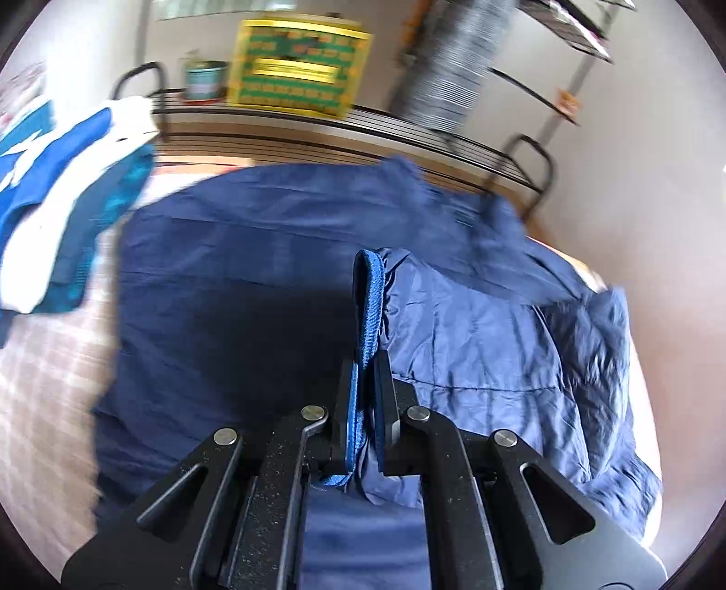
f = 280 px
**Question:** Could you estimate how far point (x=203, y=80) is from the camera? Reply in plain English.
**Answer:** Point (x=203, y=80) sits 50.3 centimeters from the camera.

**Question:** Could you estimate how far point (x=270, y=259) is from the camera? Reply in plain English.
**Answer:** Point (x=270, y=259) sits 19.6 centimeters from the camera.

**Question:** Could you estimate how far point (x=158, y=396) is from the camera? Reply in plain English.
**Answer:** Point (x=158, y=396) sits 11.5 centimeters from the camera.

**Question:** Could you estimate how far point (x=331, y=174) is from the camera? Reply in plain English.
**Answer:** Point (x=331, y=174) sits 27.9 centimeters from the camera.

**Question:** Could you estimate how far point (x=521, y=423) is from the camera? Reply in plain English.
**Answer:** Point (x=521, y=423) sits 16.9 centimeters from the camera.

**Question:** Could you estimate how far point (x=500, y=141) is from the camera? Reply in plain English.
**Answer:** Point (x=500, y=141) sits 105.9 centimeters from the camera.

